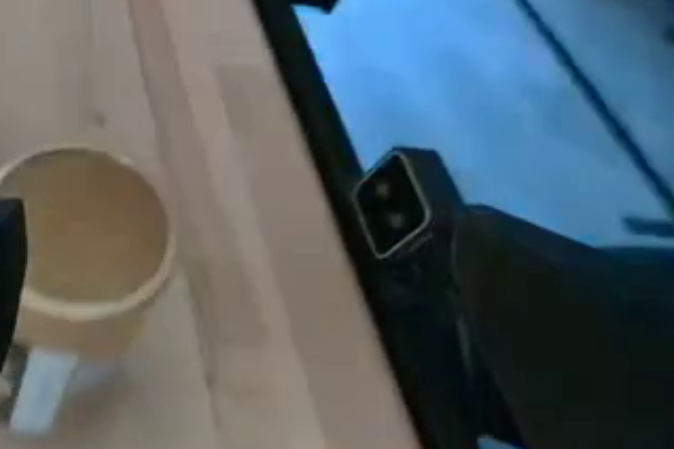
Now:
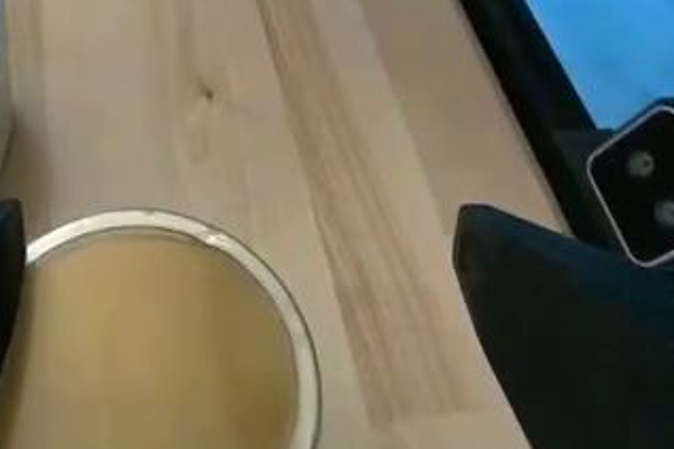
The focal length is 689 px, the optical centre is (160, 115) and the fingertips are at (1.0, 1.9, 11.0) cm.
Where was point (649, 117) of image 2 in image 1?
[388, 159]
